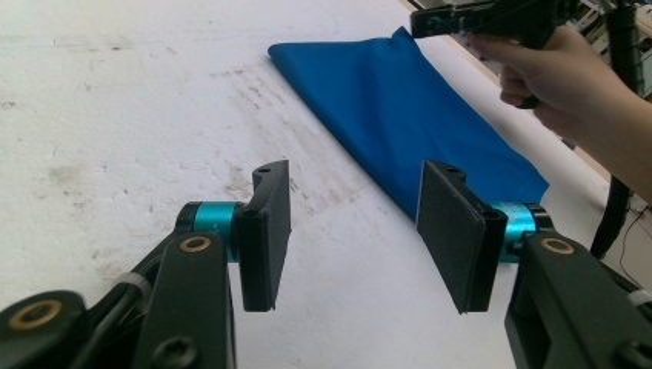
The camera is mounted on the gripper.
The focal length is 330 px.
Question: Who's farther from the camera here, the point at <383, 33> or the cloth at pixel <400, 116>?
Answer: point at <383, 33>

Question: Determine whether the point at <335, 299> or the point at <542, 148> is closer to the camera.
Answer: point at <335, 299>

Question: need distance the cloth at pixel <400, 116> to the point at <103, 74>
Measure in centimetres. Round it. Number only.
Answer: 21

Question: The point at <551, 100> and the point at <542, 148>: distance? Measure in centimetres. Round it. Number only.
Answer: 10

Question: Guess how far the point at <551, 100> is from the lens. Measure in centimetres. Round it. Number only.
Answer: 30

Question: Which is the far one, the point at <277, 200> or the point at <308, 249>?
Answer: point at <308, 249>

